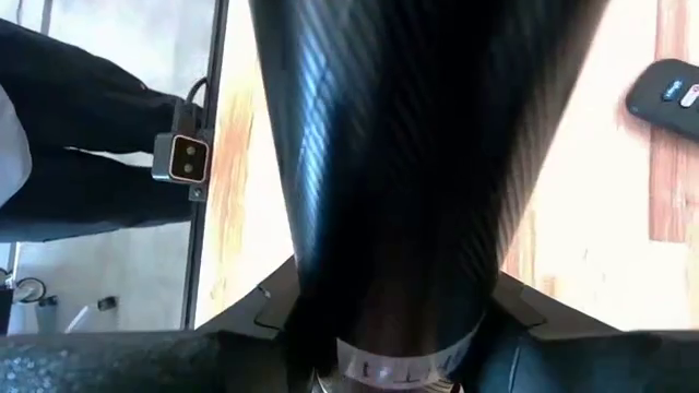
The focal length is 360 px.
[request] I need to know which of point (617, 62) and point (258, 185) is farther from the camera.
[reply] point (258, 185)
[request] Point (194, 300) — depth (mm)?
[reply] 374
[request] Pick the nearer of point (197, 33) and point (675, 60).
[reply] point (675, 60)
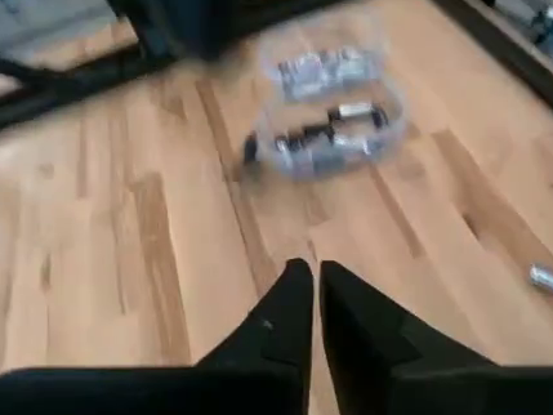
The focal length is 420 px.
[request] I need to know which of point (407, 151) and point (271, 105) is farther from the camera.
[reply] point (271, 105)
[request] Point (420, 259) — depth (mm)?
[reply] 357
[request] Pick the nearer of point (80, 1) and point (447, 267).
[reply] point (447, 267)
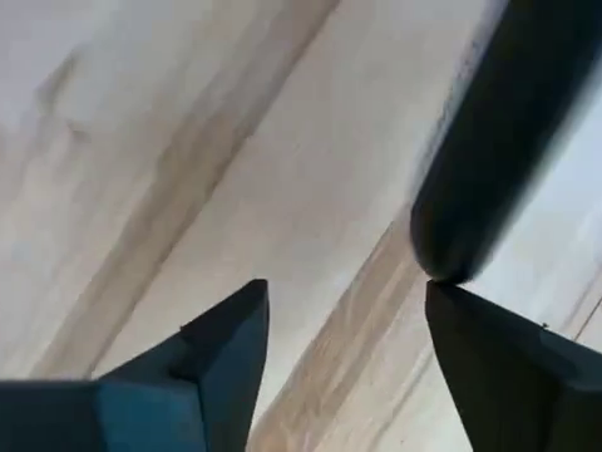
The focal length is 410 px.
[request] I need to know which of point (487, 324) and point (572, 412) is farther from the camera.
[reply] point (487, 324)
[request] Point (133, 328) — depth (mm)?
[reply] 152
[request] Pick the nearer of point (408, 73) and point (518, 389).
[reply] point (518, 389)
